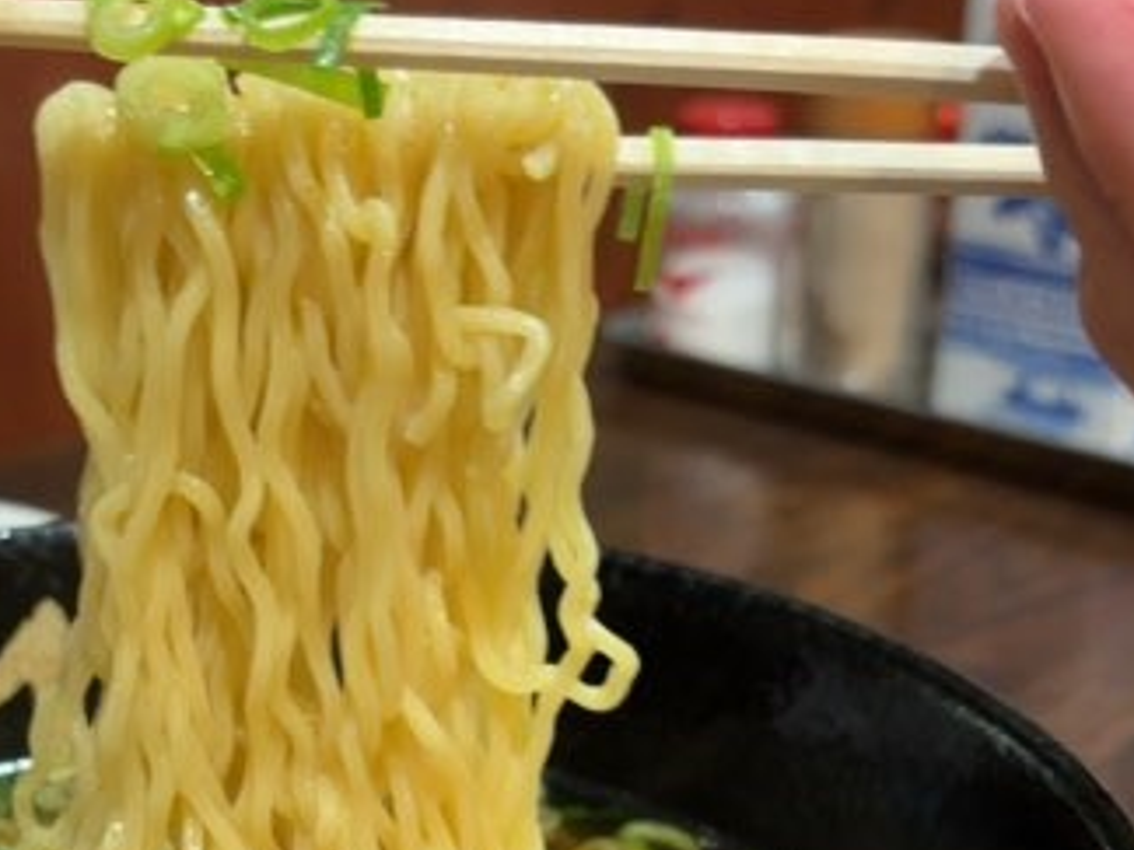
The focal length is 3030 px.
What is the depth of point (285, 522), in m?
0.351
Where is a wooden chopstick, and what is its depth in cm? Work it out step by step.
Position in the image: (841, 166)
Endpoints: (614, 162), (1044, 176)
Span in pixels = sqrt((1044 - 614)**2 + (176 - 162)**2) = 430 px
Real span ~ 5.0 cm
Depth = focal length * real span / span in pixels = 3030 * 5.0 / 430 = 35.2 cm
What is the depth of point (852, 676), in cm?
35.8
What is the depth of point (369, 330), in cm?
34.1
